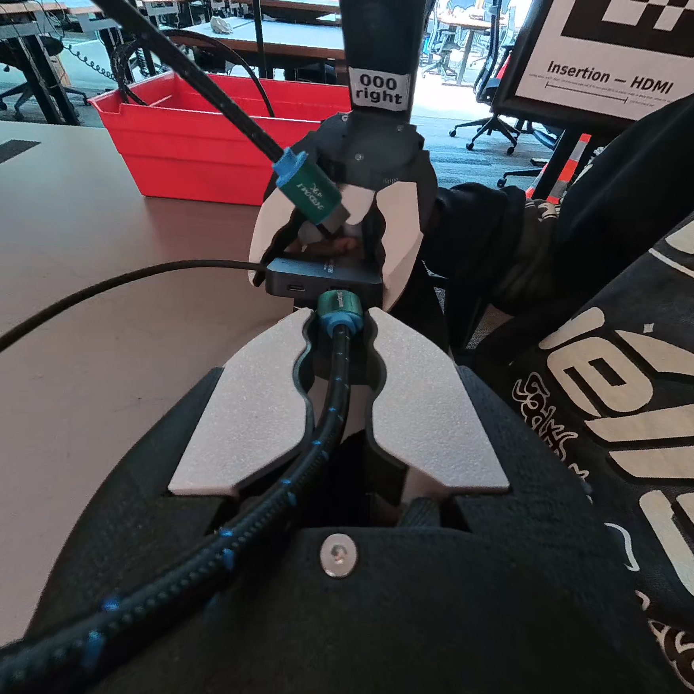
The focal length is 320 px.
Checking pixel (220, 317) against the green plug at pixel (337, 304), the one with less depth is the green plug at pixel (337, 304).
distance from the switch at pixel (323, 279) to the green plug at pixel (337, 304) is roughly 3.6 centimetres
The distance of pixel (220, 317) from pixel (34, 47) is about 351.8 centimetres.
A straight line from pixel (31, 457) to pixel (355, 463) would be 18.7 centimetres long.
